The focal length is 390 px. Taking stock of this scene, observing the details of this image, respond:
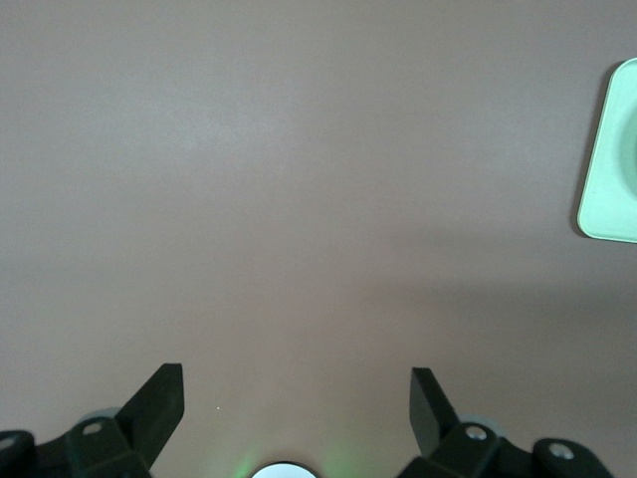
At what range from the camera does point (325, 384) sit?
66.5 cm

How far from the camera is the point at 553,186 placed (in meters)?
0.60

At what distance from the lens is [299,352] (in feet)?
2.15

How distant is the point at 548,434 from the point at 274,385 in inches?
19.12

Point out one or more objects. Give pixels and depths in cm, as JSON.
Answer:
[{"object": "tray", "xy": [607, 178], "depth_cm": 58.4}]

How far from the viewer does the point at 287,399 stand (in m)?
0.67

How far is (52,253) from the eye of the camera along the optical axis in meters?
0.64

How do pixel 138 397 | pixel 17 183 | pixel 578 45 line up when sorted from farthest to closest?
pixel 17 183, pixel 578 45, pixel 138 397

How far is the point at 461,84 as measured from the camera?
57.6cm

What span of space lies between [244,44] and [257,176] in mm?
197

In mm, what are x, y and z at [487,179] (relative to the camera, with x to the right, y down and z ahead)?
(258, -99, 598)

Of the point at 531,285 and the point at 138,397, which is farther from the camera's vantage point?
the point at 531,285

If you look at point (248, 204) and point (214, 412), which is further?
point (214, 412)

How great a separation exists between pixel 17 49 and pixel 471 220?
2.454 feet

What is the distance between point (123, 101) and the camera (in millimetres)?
595

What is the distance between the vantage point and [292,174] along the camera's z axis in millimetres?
605

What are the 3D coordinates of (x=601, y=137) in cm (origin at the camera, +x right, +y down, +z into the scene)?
(42.1, -15.8, 57.4)

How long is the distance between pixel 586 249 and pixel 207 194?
613mm
